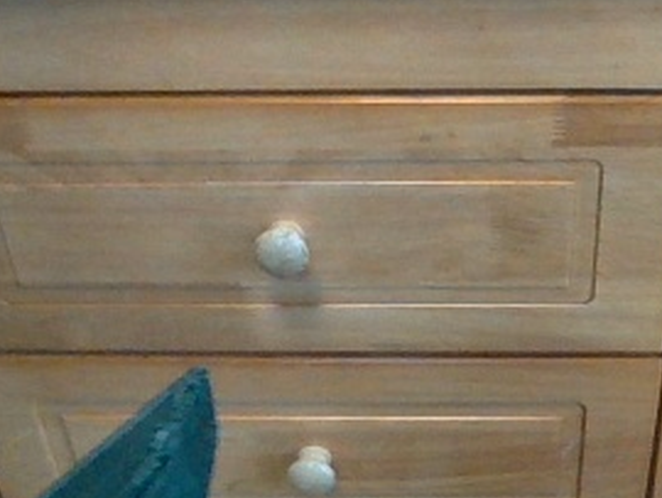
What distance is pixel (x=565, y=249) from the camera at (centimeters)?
44.8 cm
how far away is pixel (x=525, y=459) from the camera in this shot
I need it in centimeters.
53.7 cm
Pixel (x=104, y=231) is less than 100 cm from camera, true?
Yep
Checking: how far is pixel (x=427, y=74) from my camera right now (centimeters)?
40.7 cm
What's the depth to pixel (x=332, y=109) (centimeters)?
42.1 cm
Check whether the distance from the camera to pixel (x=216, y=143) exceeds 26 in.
Nope
